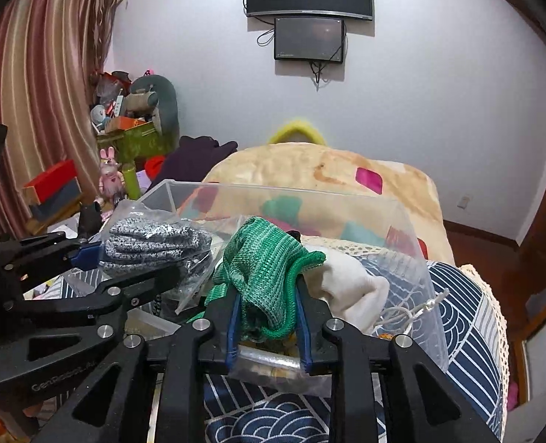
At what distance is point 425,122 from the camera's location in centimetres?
107.6

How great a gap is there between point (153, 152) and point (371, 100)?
1.48 meters

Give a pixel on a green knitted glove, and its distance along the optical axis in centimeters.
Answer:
[267, 266], 9.8 centimeters

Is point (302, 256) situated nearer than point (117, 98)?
Yes

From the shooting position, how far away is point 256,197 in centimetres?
22.5

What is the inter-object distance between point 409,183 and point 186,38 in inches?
64.13

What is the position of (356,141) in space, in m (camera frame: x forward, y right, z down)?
(1.305, 0.523, -0.503)

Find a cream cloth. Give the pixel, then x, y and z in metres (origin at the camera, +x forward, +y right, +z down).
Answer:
(349, 284), at (0.121, 0.044, 0.036)

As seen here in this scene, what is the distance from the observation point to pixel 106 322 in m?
0.07

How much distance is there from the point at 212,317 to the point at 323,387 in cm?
8.3

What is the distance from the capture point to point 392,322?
0.11 meters

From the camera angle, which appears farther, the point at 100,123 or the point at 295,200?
the point at 100,123

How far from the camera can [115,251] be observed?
117mm

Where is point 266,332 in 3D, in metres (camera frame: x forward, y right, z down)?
(0.091, -0.003, 0.048)

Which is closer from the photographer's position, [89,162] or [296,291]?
[296,291]

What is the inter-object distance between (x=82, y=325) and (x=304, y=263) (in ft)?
0.36

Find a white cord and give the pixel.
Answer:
[412, 310]

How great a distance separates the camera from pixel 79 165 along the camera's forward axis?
1.20 metres

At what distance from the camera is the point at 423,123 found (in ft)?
3.57

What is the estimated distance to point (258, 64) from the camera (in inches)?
46.37
